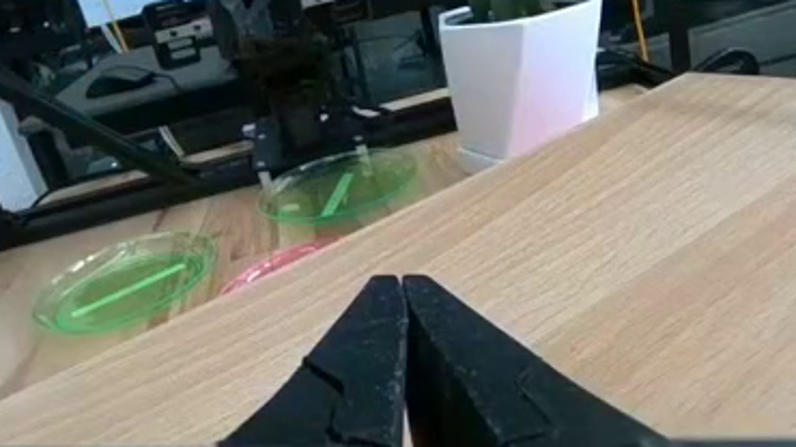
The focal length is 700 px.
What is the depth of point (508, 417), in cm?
6.3
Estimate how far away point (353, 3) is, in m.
0.59
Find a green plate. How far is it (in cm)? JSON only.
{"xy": [121, 286], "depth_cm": 60.4}
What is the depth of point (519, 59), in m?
0.55
